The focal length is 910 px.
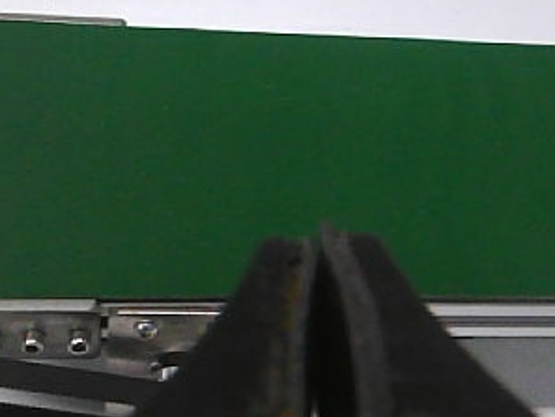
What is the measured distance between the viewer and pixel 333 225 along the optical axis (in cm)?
35.0

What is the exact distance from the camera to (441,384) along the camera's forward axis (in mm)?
82

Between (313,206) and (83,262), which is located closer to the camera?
(83,262)

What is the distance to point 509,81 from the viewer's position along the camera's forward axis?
0.418 m

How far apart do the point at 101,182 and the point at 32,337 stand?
6.5 cm

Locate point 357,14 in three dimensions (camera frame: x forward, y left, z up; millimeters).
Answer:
(557, -50, 120)

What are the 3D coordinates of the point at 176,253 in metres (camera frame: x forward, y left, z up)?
(0.333, 0.036, -0.016)

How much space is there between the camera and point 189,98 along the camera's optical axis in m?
0.389

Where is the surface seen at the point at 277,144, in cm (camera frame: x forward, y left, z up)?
(37.5, 0.0, 2.6)

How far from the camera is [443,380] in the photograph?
83mm

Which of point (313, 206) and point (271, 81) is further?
point (271, 81)

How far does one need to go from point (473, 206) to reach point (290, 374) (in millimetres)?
287

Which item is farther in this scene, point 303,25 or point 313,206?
point 303,25

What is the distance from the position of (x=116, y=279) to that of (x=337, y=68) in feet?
0.490

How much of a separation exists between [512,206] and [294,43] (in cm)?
12.7

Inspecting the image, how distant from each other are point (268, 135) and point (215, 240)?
60mm

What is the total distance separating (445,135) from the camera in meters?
0.388

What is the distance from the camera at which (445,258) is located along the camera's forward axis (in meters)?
0.343

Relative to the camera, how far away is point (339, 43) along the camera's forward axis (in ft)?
1.388

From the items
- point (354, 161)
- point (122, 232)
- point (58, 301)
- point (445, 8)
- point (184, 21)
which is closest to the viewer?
point (58, 301)

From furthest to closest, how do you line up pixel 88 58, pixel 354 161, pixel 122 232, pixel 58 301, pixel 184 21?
pixel 184 21 → pixel 88 58 → pixel 354 161 → pixel 122 232 → pixel 58 301

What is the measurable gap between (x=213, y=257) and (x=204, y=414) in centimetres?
25.7

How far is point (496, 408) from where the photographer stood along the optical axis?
0.078m
